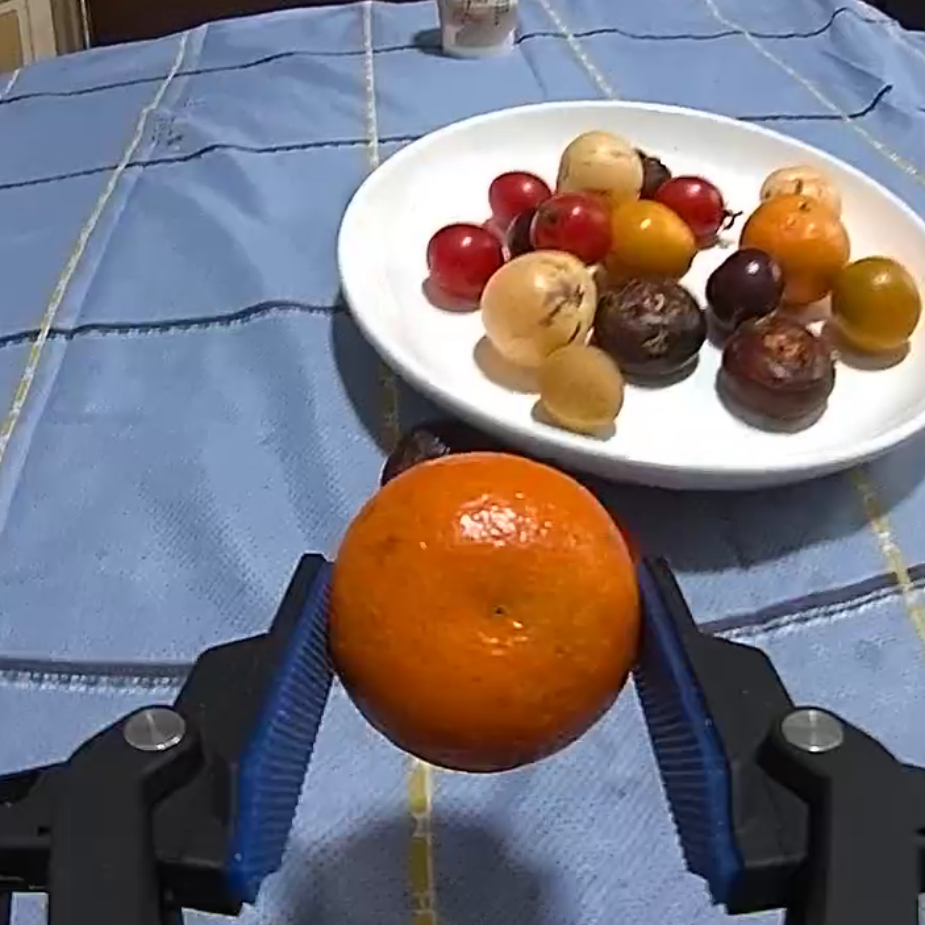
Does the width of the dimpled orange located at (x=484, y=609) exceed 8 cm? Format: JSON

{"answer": false}

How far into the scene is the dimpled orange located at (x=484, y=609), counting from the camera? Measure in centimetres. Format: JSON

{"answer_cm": 9.8}

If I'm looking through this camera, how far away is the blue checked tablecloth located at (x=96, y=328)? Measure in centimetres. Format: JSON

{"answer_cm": 32.7}

